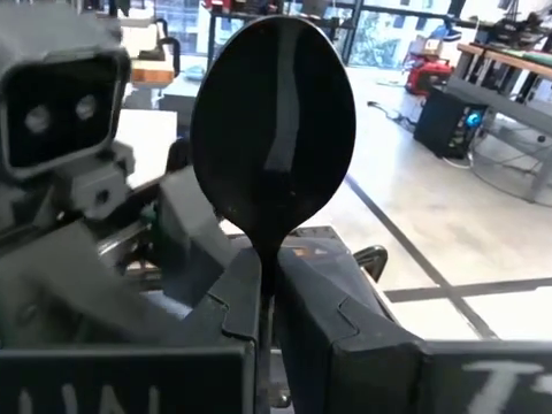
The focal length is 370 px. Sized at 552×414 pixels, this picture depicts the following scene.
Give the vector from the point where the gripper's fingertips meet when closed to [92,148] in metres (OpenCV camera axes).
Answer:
(-0.069, -0.041, 0.026)

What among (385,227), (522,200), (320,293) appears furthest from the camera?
(522,200)

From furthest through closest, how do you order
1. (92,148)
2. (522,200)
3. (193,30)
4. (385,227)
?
1. (193,30)
2. (522,200)
3. (385,227)
4. (92,148)

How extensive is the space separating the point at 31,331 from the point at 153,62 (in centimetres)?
141.0

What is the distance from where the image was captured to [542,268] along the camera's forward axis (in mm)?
2109

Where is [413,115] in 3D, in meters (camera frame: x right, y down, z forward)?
(1.416, -0.950, 4.038)

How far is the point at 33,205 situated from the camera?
12.4 cm

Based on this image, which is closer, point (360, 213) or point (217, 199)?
point (217, 199)

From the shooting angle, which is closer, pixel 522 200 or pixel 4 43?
pixel 4 43

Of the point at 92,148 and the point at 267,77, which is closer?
the point at 267,77

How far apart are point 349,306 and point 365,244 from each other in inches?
79.59

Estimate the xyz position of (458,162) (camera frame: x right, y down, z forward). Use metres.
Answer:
(1.487, -0.363, 3.219)

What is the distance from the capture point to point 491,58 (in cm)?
299.4

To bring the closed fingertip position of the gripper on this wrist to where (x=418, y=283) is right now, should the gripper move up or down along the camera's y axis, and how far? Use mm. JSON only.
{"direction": "down", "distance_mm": 343}

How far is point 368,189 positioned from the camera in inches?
102.03

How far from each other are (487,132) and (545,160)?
63.1 centimetres

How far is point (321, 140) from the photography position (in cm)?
9.6

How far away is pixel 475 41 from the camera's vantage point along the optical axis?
3423mm

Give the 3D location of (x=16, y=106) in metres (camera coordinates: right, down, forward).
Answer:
(-0.077, -0.030, 0.104)

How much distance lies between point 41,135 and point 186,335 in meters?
0.096

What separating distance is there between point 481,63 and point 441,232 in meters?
1.839

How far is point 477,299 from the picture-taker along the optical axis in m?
1.804

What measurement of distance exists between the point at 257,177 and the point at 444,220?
8.214 ft

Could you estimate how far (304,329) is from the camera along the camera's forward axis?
74 mm

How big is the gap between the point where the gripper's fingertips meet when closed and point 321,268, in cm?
35.6

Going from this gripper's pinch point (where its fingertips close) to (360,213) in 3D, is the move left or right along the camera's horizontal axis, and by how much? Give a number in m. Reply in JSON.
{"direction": "right", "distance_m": 0.501}

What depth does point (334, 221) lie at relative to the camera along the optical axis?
2189mm
